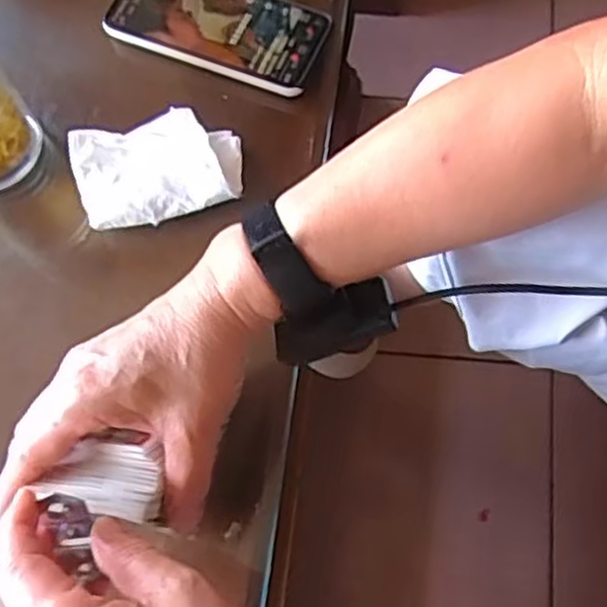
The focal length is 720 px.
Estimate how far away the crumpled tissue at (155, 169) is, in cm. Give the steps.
Endpoints: (75, 185), (241, 148)
Actual size: about 11.9 cm
Size in the image = sqrt((241 - 75)^2 + (185 - 148)^2) = 170 px
Distance = focal length * actual size / size in the image = 720 * 11.9 / 170 = 50.4 cm
